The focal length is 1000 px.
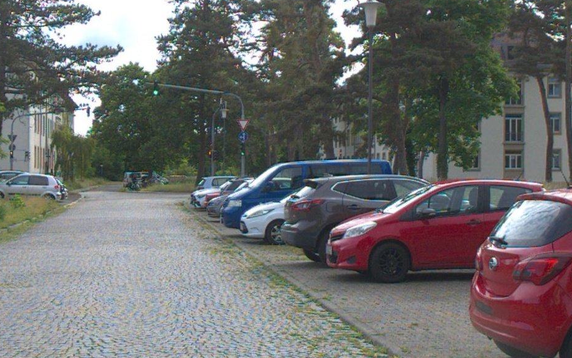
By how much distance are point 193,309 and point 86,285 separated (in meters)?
2.88

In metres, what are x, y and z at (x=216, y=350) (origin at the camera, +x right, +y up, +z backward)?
(-0.61, -1.43, -8.78)

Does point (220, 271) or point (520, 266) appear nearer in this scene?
point (520, 266)

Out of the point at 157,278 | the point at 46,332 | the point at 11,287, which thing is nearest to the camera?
the point at 46,332

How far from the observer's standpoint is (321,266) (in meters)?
18.0

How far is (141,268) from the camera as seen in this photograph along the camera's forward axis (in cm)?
1618

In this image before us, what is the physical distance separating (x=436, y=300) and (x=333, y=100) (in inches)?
1499

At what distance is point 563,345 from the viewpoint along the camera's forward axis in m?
7.60

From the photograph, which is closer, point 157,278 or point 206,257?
point 157,278

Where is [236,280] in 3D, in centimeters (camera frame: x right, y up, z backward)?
(-74, -145, -1491)

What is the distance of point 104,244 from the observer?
22.2 m

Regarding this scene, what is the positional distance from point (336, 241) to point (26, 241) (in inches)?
414

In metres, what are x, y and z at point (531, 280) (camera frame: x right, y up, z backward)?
(1.88, -0.74, -7.84)

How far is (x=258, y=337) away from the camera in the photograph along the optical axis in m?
9.65

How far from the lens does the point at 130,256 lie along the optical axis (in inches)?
737

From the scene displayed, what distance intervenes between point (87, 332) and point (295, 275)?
718cm

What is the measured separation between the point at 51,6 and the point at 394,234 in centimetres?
5709

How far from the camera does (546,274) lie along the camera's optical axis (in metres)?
7.74

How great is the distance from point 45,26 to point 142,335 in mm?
62792

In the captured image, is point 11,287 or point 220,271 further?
point 220,271

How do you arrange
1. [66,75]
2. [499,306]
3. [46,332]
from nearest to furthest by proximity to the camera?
[499,306]
[46,332]
[66,75]

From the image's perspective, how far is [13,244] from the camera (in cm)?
2283

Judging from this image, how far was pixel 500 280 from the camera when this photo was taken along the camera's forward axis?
837 cm
